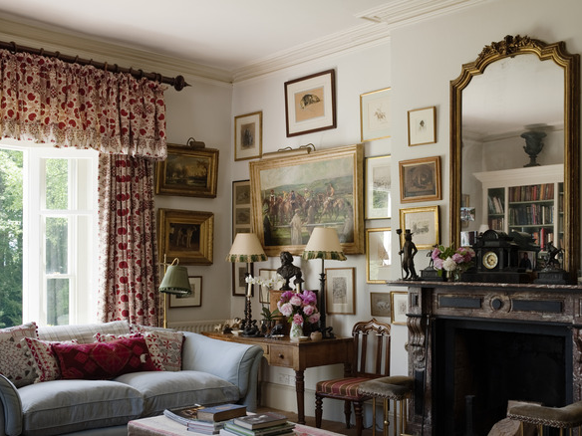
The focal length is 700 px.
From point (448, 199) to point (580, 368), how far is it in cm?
150

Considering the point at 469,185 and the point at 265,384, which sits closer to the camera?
the point at 469,185

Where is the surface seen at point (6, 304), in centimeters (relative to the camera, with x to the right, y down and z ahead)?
(-333, 101, 837)

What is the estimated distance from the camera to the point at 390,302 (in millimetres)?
5585

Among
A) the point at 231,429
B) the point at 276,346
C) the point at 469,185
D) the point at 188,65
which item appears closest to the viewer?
the point at 231,429

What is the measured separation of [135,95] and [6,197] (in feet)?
9.94

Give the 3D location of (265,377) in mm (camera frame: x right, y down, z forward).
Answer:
(-243, 1542, 6751)

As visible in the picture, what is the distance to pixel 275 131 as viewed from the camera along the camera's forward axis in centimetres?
678

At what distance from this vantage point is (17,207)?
8.49 metres

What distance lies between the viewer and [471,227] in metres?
4.73

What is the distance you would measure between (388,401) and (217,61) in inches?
149

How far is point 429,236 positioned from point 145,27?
2.94 metres

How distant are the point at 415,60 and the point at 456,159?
2.82 ft

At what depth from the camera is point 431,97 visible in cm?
503

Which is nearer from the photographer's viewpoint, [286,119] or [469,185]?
[469,185]

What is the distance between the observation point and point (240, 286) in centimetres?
701

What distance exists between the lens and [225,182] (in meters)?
7.20

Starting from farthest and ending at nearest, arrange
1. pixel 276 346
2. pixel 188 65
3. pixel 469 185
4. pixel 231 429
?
pixel 188 65 > pixel 276 346 > pixel 469 185 > pixel 231 429

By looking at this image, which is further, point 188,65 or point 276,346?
point 188,65

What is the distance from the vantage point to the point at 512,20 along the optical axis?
4592 millimetres

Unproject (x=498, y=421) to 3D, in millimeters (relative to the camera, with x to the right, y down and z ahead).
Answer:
(1398, 1372, 4628)

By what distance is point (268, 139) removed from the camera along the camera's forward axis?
6.84 metres

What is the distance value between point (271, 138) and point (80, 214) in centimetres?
191
